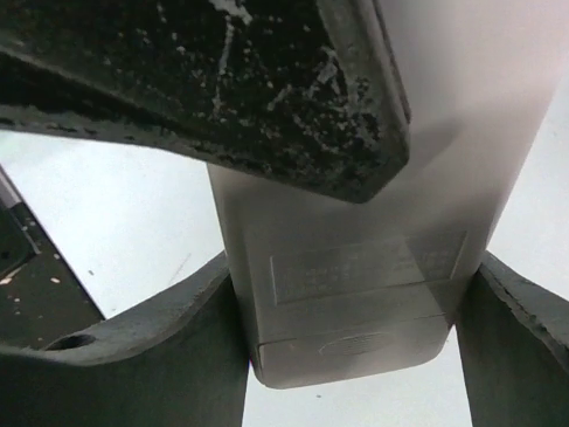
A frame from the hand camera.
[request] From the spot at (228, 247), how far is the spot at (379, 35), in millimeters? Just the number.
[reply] 52
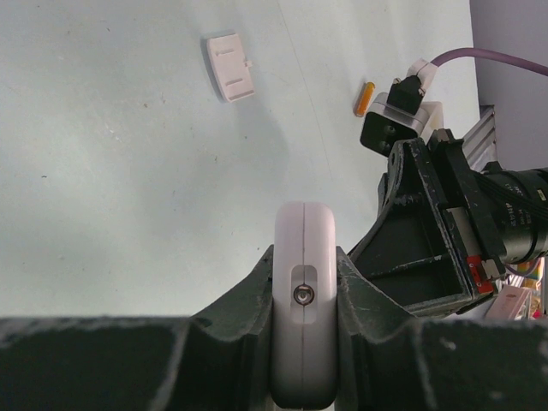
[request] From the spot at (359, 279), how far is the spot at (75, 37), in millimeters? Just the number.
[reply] 231
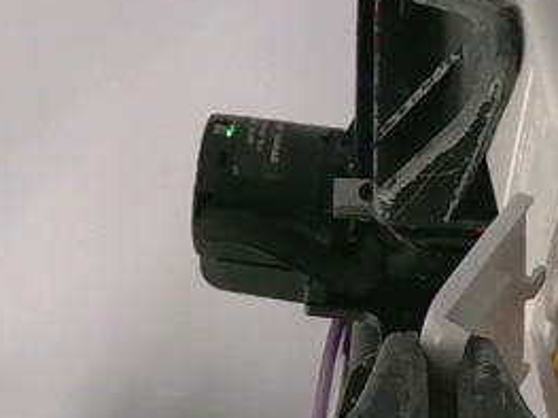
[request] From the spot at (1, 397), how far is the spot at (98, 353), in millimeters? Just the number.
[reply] 105
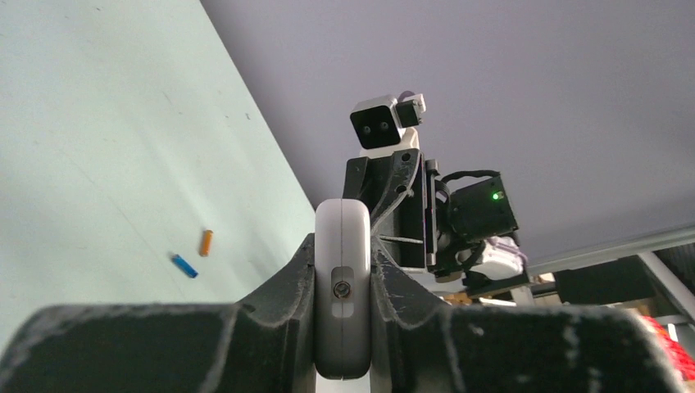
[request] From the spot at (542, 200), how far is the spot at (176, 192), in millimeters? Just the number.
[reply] 754
